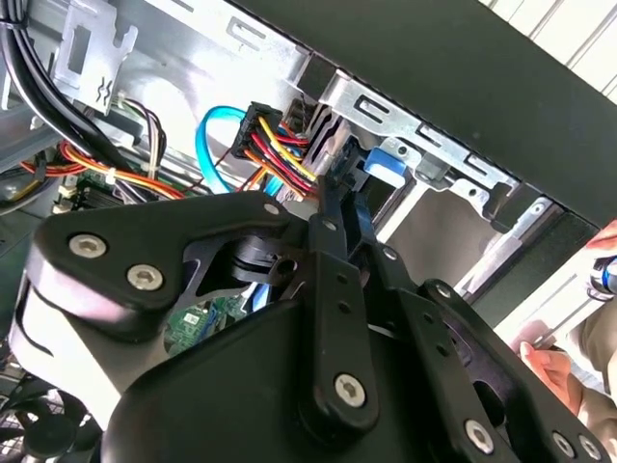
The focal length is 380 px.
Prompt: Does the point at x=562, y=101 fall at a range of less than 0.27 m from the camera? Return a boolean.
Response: True

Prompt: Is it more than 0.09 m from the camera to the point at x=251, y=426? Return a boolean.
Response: False

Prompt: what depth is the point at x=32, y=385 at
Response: About 0.342 m.

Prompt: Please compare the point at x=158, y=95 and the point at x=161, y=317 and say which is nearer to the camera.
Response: The point at x=161, y=317.

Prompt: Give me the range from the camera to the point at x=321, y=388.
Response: About 0.063 m.

